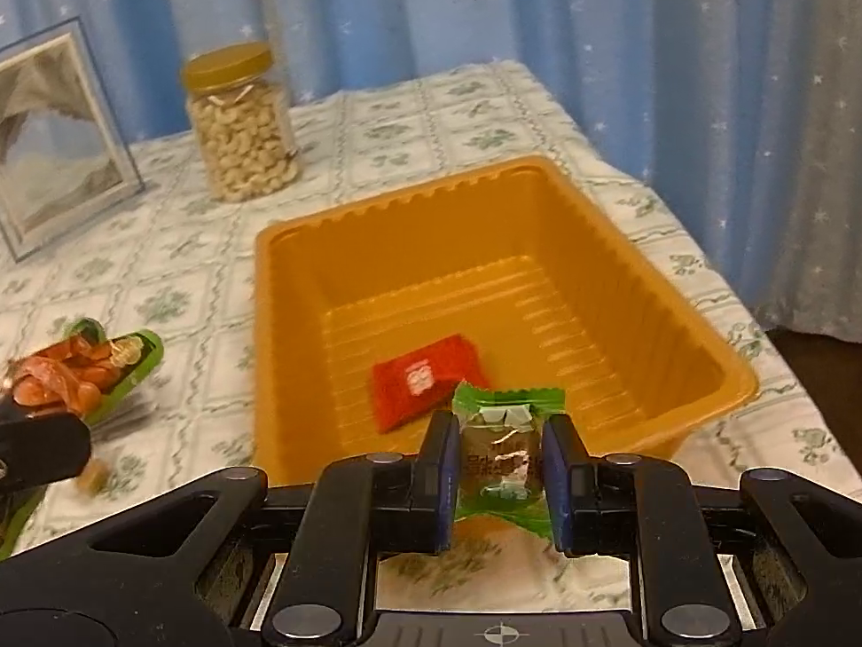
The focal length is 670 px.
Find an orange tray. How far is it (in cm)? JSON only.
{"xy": [687, 319], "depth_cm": 30.6}
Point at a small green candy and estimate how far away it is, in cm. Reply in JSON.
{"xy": [502, 442], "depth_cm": 13.0}
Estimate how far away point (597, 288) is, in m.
0.390
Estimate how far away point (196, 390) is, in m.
0.404
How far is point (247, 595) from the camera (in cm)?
7.6
